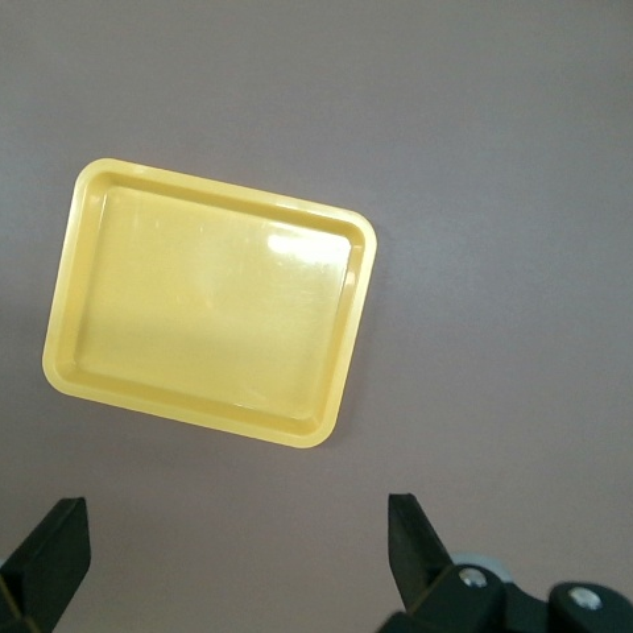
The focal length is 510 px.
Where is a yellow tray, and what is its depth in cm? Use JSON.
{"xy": [209, 300], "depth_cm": 57.9}
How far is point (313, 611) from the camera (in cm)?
59.9
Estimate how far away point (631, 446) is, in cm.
56.9
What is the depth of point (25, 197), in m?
0.58
